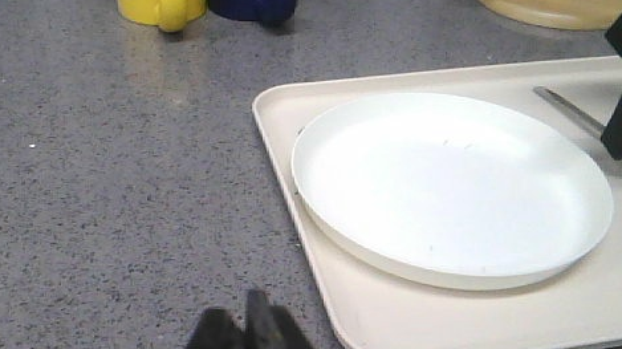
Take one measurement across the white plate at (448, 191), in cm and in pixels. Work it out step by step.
Real span ≈ 18.2 cm
Edges: (292, 156), (608, 226)
Span in pixels = √((608 − 292)² + (226 − 156)²) = 324 px
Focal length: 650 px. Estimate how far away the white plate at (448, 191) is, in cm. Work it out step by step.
Depth = focal length × real span ÷ span in pixels = 650 × 18.2 ÷ 324 = 36.5 cm
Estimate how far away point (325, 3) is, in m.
0.66
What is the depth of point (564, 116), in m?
0.48
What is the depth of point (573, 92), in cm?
50.6
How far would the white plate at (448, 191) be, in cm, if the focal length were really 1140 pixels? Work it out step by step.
Depth = focal length × real span ÷ span in pixels = 1140 × 18.2 ÷ 324 = 64.0 cm
